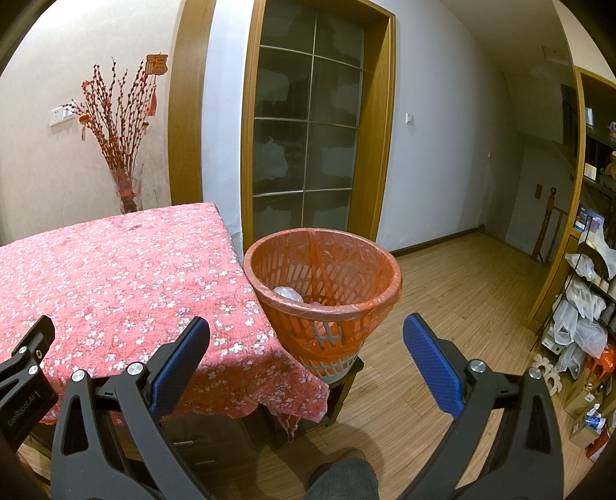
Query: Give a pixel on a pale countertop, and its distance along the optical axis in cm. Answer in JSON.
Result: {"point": null, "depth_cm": null}
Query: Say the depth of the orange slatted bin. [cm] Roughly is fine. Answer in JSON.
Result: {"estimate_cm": 31}
